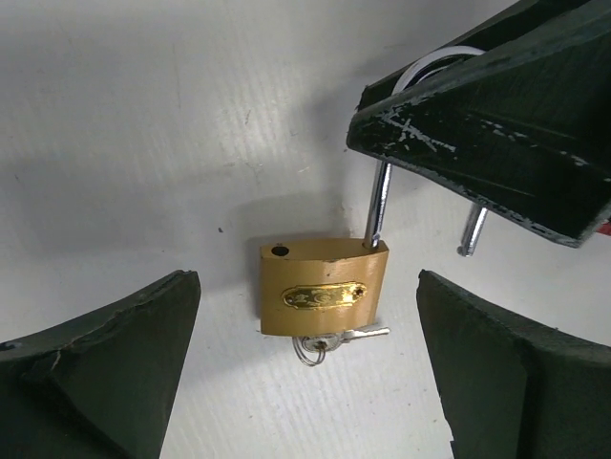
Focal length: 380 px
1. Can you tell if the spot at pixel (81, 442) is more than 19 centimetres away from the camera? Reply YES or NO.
NO.
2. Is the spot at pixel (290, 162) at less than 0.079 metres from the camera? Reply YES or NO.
NO.
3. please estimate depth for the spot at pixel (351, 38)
Around 0.16 metres.
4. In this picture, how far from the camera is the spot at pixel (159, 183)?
Around 0.15 metres.
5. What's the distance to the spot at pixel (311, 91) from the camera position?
Around 0.16 metres.
